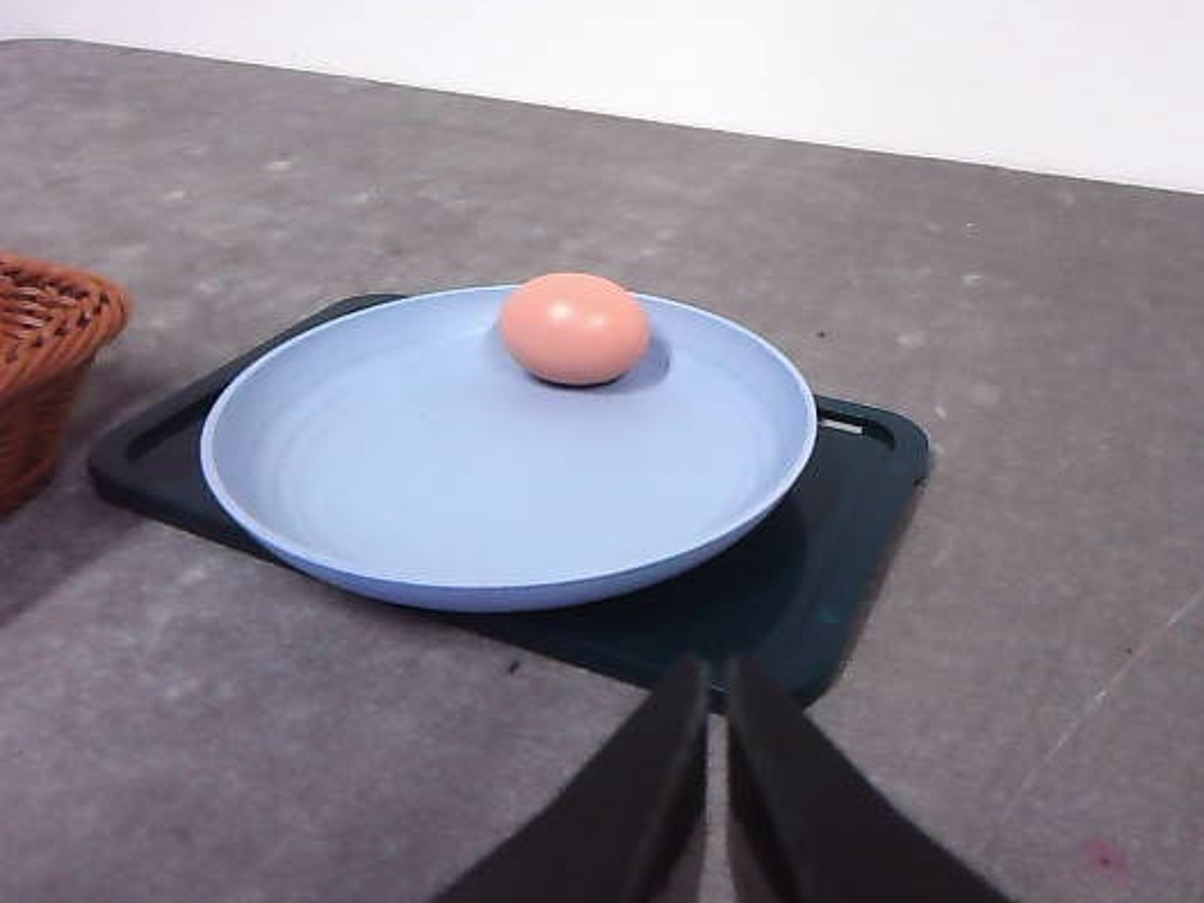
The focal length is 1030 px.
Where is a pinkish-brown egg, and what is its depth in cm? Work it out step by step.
Location: (575, 329)
Edge pixels: (500, 330), (653, 330)
Span in pixels = 653 - 500 = 153 px
Real span ≈ 5.8 cm
Distance from the camera = focal length × real span / span in pixels = 1030 × 5.8 / 153 = 39.0 cm
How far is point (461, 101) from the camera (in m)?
0.78
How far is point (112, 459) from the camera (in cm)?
35.3
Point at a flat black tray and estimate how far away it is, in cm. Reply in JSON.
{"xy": [842, 511], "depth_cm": 35.2}
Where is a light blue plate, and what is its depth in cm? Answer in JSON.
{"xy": [422, 486], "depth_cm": 34.8}
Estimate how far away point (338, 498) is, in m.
0.34
